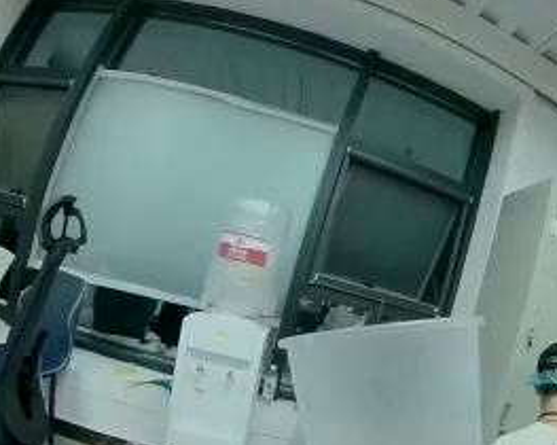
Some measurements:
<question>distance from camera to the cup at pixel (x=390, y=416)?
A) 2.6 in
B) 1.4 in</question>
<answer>A</answer>
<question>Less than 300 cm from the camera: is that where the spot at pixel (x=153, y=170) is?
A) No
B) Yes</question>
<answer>B</answer>
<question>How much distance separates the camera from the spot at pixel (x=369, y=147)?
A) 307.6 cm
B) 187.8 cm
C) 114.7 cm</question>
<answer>B</answer>
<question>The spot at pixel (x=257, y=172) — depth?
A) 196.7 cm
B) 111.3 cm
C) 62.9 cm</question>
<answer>A</answer>
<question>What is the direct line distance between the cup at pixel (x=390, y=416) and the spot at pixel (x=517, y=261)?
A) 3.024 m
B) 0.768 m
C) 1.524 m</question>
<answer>C</answer>
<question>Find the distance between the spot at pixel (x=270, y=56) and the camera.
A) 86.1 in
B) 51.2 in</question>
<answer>A</answer>
